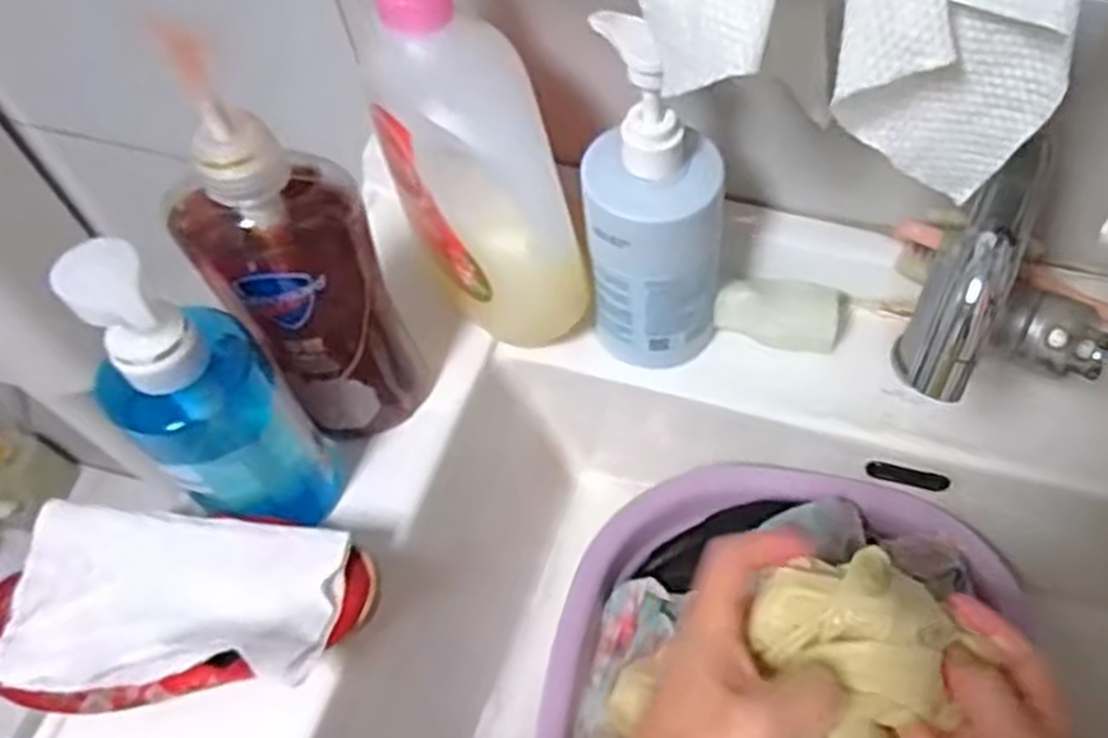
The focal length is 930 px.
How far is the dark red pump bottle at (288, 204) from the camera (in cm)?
44.2
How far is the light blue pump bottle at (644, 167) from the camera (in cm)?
49.3
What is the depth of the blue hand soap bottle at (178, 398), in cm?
43.2
